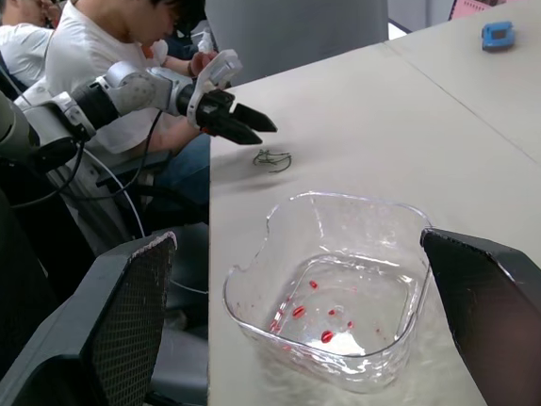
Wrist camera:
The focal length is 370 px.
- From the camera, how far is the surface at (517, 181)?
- 39.7 cm
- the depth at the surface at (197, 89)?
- 51.7 cm
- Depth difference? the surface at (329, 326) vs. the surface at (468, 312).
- 24.3 cm
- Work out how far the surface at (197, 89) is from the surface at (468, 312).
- 49.4 cm
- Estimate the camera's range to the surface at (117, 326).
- 6.3 cm
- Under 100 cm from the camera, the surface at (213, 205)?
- yes
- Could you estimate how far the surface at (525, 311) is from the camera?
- 6.3 cm
